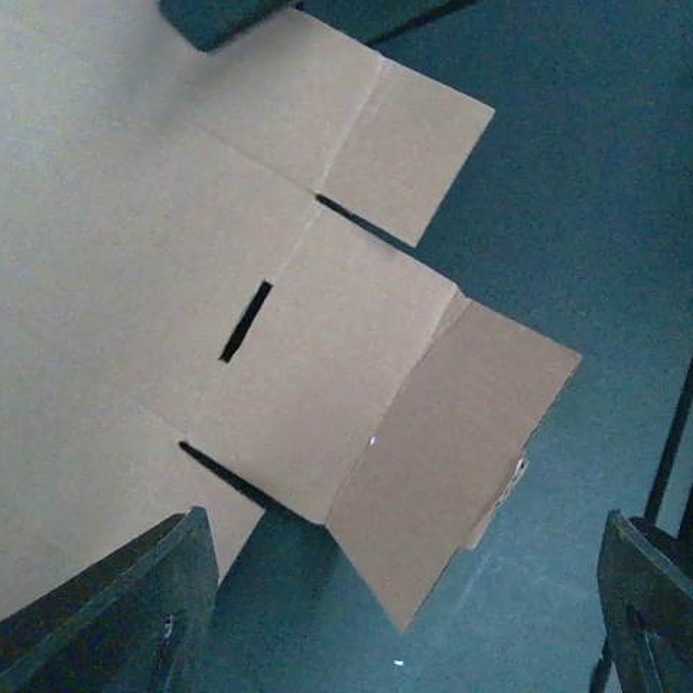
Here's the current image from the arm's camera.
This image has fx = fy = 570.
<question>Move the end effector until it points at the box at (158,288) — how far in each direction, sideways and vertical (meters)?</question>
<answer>Left: 0.088 m, up: 0.006 m</answer>
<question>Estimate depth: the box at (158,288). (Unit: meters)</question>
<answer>Approx. 0.196 m</answer>
